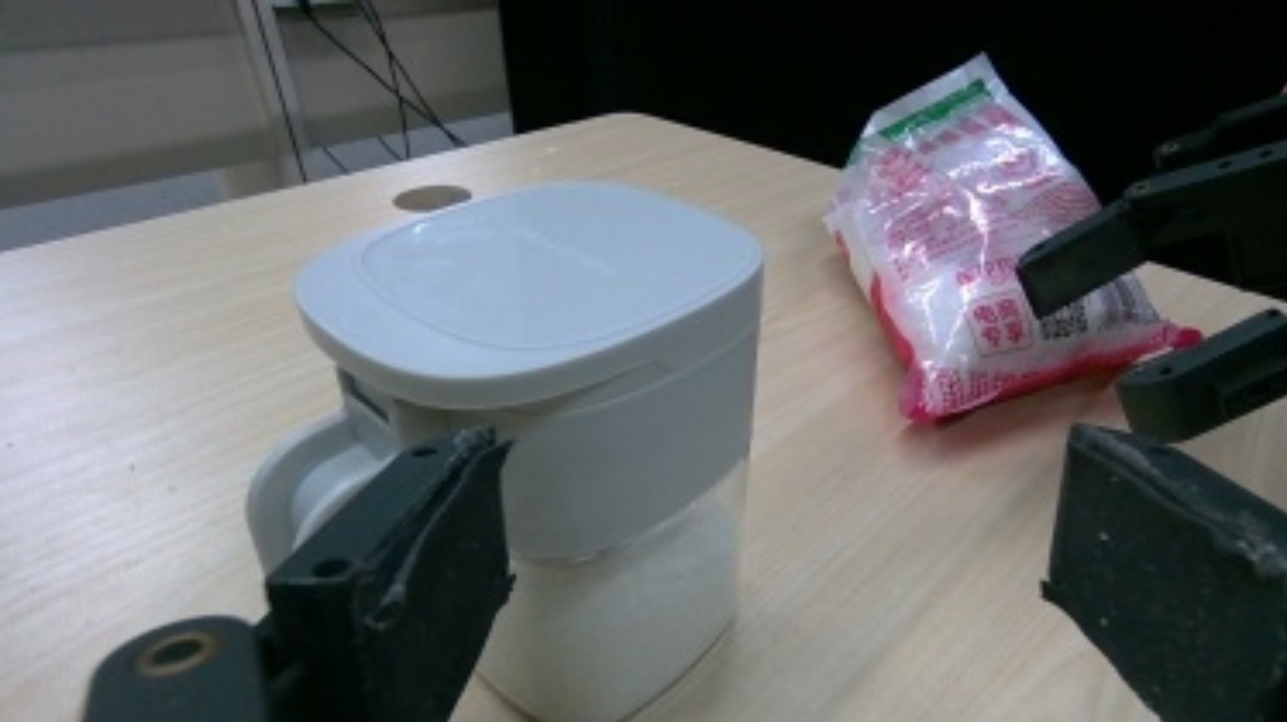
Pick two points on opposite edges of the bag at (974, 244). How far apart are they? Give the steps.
Physical size ≈ 10.9 cm
Endpoints: (864, 292), (1092, 195)
Size in pixels = √((1092 − 864)² + (292 − 195)²) = 248 px
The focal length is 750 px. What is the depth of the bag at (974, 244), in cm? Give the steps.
Depth = focal length × physical size ÷ size in pixels = 750 × 10.9 ÷ 248 = 33.0 cm
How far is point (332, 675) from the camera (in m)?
0.065
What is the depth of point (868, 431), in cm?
30.3
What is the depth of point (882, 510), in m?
0.264
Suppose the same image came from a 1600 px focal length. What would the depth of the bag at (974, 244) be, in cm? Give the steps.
Depth = focal length × physical size ÷ size in pixels = 1600 × 10.9 ÷ 248 = 70.3 cm
